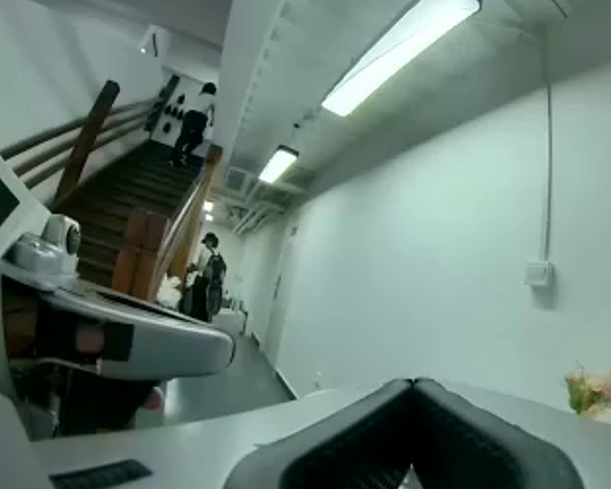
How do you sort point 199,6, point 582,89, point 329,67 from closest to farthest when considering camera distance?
point 582,89 → point 329,67 → point 199,6

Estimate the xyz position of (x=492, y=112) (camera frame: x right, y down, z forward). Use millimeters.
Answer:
(883, -678, 1195)

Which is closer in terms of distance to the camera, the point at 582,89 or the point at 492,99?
the point at 582,89

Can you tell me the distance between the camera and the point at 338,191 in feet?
9.85

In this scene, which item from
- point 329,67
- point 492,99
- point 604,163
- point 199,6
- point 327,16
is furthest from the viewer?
point 199,6

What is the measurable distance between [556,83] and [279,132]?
2.79m

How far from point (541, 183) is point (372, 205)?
1404 millimetres

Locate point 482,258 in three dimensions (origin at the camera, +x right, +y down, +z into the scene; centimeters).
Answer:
(72.0, 6.0, 107.4)

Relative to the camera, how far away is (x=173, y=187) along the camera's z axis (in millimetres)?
4434

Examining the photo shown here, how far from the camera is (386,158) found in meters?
2.20

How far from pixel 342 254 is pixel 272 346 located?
212.7 cm

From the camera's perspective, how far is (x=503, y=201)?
102.4 centimetres

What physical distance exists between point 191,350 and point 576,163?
3.885ft

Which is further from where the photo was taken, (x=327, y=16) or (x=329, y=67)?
(x=329, y=67)

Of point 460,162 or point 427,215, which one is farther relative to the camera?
point 427,215

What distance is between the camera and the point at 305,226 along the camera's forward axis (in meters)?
3.82

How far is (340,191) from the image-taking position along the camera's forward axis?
2.94 m

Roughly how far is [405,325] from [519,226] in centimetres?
79.7

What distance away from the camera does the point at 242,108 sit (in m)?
2.60

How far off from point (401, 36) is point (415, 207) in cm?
93.2

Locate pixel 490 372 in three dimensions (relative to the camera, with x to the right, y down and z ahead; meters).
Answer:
(0.653, 0.493, 0.902)

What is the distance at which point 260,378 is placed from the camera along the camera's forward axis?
337.2 centimetres

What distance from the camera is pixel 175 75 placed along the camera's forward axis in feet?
17.95
